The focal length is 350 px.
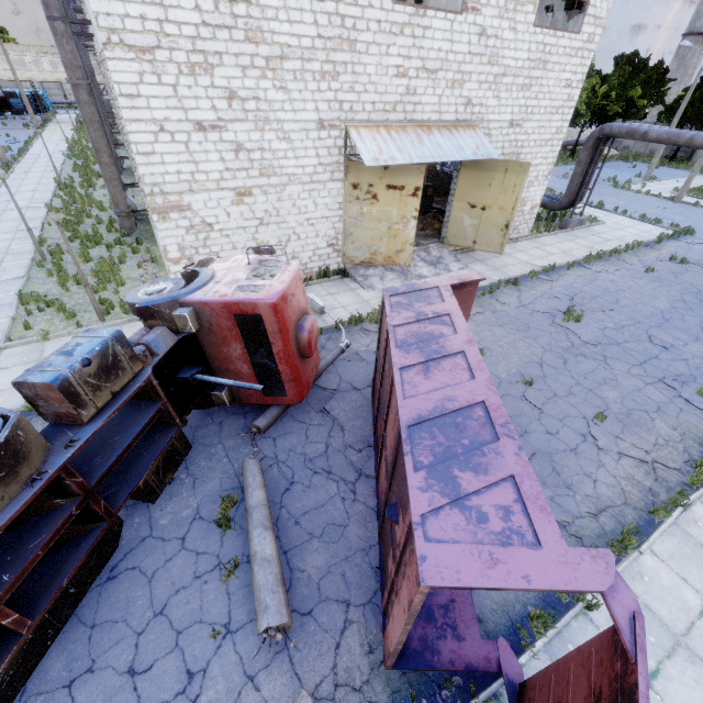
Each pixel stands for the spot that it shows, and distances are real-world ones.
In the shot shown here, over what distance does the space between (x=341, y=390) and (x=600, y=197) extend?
3055 centimetres

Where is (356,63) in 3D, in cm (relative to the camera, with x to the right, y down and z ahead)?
(15, -896, 1092)

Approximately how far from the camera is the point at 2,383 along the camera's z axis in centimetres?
902

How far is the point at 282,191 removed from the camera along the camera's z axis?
12.0 meters

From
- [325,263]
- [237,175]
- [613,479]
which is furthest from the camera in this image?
[325,263]

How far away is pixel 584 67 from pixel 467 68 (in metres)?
6.87

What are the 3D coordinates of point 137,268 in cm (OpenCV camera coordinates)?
(-882, -342, 1451)

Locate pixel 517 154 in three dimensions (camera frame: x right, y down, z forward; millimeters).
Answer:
(7693, -9115, 16250)

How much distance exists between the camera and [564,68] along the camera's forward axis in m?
14.9

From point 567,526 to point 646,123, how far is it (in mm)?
65799

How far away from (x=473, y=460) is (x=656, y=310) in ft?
47.5

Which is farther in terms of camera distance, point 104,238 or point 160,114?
point 104,238

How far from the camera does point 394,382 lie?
16.7ft

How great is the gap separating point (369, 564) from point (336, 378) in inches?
185

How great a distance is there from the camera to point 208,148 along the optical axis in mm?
10258

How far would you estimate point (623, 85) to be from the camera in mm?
37250

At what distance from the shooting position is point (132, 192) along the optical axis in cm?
2314

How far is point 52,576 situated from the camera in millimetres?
4945

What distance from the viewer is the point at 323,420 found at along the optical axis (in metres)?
8.55

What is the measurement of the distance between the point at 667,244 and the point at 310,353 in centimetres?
2308

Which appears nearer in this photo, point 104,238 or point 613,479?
point 613,479

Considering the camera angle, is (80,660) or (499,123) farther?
(499,123)

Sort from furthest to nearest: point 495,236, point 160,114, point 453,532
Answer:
point 495,236
point 160,114
point 453,532
